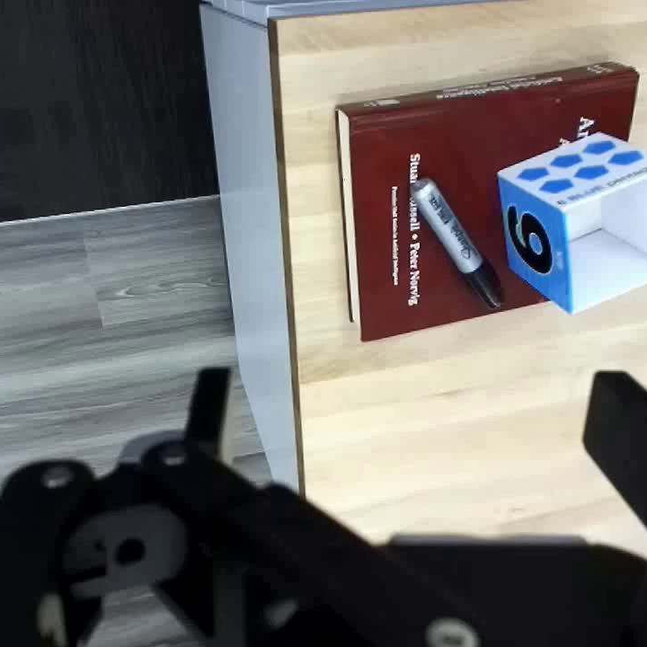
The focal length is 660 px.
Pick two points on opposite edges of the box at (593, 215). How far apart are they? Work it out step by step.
True size: about 12.5 cm
Edges: (565, 144), (624, 291)
Size in the image = sqrt((624 - 565)^2 + (291 - 144)^2) = 158 px
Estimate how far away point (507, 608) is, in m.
0.084
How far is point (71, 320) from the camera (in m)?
1.479
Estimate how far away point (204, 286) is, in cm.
151.9
